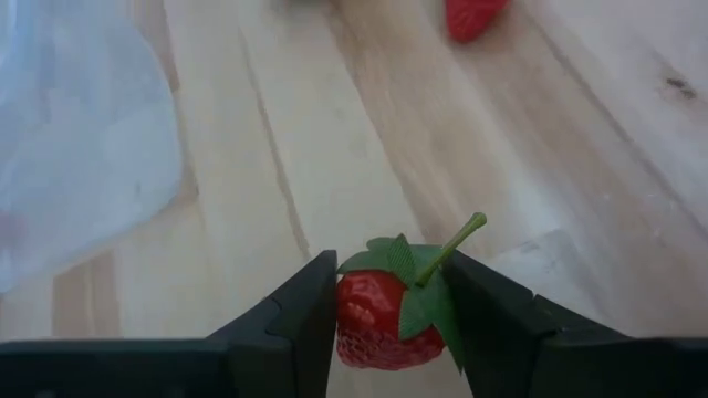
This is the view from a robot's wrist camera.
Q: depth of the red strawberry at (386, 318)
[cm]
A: 8.8
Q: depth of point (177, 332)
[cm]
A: 14.9
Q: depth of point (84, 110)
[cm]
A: 21.4
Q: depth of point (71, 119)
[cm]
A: 21.5
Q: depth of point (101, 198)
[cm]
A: 18.6
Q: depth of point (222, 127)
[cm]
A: 17.8
